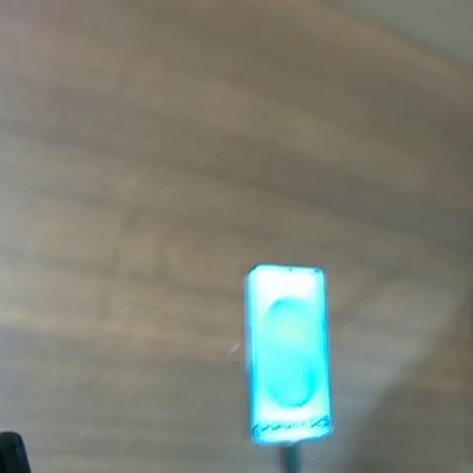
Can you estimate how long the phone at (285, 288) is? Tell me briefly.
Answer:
About 0.146 metres.
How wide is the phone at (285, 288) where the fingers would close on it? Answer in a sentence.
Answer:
It's about 0.072 metres across.
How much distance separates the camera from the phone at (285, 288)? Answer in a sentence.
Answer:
I'd say 0.427 metres.
